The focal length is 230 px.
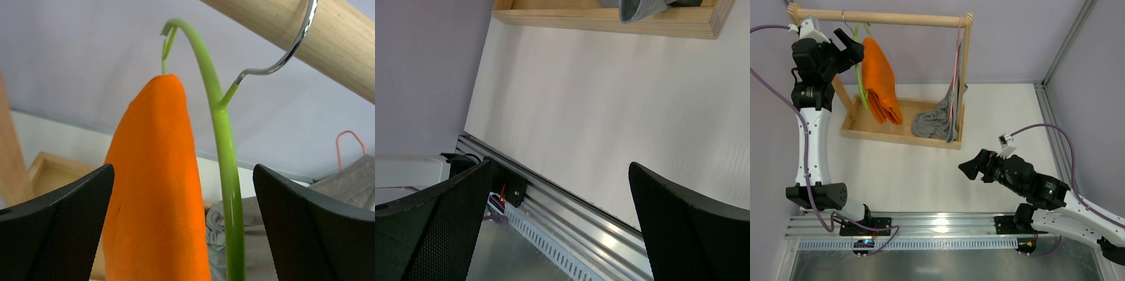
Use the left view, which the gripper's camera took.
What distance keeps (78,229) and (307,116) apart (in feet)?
2.125

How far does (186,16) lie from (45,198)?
0.374m

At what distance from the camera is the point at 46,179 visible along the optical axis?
51.4 cm

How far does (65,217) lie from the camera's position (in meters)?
0.090

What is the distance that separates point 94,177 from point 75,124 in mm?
570

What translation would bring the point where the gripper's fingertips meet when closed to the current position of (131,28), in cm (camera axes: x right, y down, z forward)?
(-9.5, -21.5, 24.9)

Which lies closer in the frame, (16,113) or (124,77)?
(124,77)

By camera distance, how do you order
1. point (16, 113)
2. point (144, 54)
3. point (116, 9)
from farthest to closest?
1. point (16, 113)
2. point (144, 54)
3. point (116, 9)

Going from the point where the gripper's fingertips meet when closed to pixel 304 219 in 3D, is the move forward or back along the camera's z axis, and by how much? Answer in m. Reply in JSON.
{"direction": "back", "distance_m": 0.061}

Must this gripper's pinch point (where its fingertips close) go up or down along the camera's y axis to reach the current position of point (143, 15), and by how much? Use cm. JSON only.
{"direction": "up", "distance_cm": 22.8}

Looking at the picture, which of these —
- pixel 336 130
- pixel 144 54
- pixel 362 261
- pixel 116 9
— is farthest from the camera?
pixel 336 130

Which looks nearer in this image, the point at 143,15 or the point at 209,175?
the point at 143,15

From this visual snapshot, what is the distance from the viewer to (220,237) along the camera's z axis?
58.4cm

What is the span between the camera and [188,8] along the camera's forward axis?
36.8 centimetres

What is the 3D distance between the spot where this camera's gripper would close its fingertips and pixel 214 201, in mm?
581

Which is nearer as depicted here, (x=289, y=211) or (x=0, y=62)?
(x=289, y=211)

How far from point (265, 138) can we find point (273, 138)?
0.084ft

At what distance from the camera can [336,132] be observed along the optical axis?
0.684m

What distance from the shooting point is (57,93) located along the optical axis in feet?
1.733

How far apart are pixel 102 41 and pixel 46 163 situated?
11.72 inches

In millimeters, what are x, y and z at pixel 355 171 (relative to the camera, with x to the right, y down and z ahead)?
(275, 49, 374)

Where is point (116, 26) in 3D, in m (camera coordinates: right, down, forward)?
(-0.123, -0.200, 0.393)

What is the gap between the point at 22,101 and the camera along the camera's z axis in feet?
1.809

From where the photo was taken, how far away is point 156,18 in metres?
0.384

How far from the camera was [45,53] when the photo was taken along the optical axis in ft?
1.442

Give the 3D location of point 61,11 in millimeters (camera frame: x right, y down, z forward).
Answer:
(-206, -213, 372)

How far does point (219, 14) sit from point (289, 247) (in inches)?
14.80
